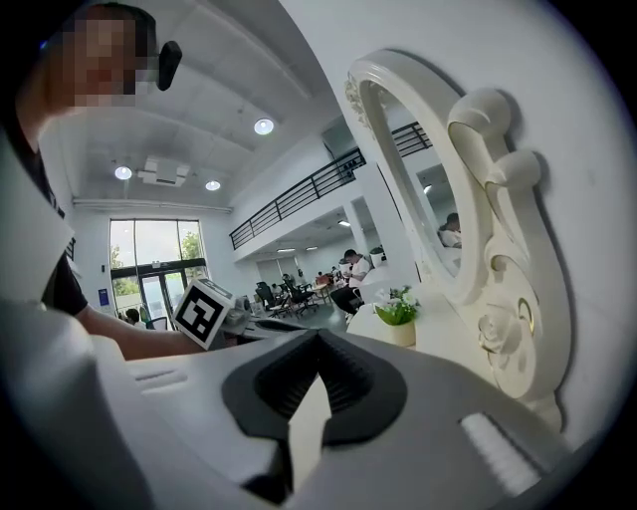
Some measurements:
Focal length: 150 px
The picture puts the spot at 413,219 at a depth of 0.5 m.
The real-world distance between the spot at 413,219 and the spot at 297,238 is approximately 5.0 m.
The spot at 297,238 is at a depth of 5.4 m.
